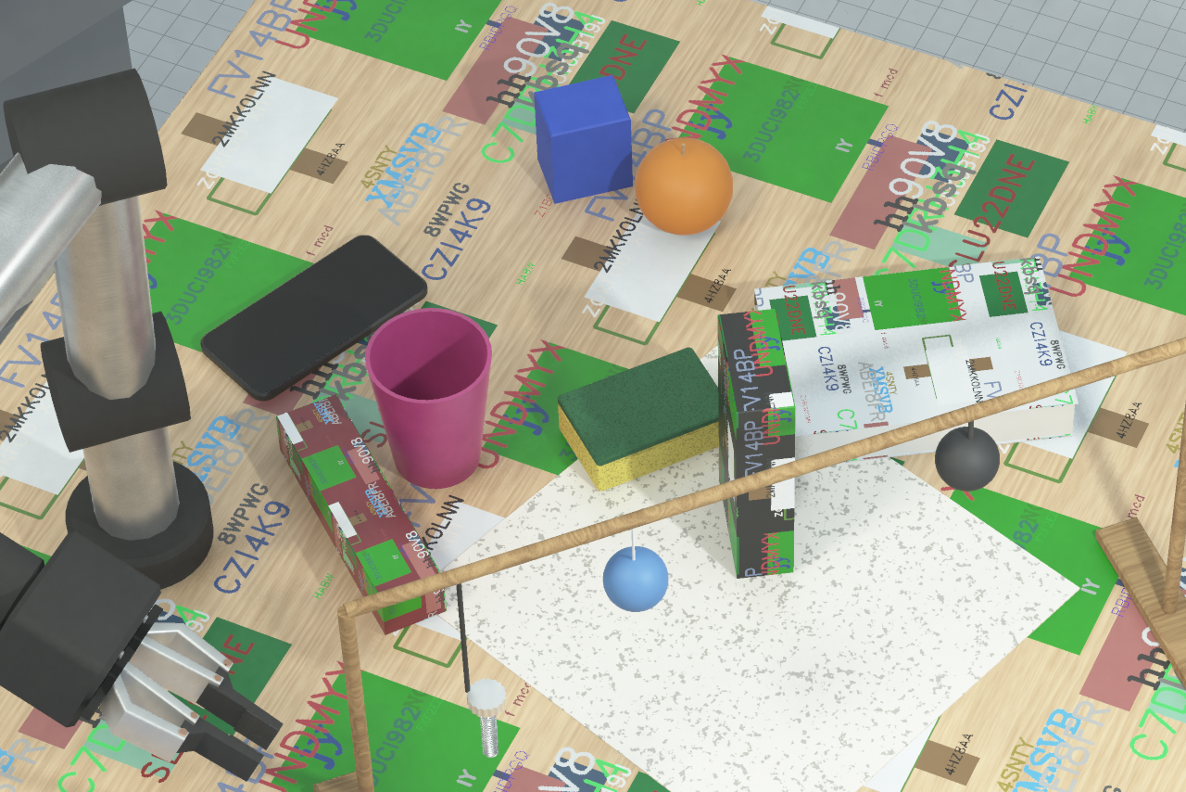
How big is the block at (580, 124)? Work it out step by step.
Physical span ≈ 8.3 cm
Endpoints: (571, 83), (596, 194)
Span in the image = √((596 − 571)² + (194 − 83)²) = 114 px
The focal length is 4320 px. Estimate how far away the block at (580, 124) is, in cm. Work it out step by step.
Distance from the camera = focal length × physical span ÷ span in the image = 4320 × 8.3 ÷ 114 = 314.5 cm
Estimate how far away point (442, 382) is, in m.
2.950
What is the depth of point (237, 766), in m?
2.461
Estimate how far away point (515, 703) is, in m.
2.820
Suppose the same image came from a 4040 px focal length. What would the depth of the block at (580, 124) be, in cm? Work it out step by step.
Distance from the camera = focal length × physical span ÷ span in the image = 4040 × 8.3 ÷ 114 = 294.1 cm
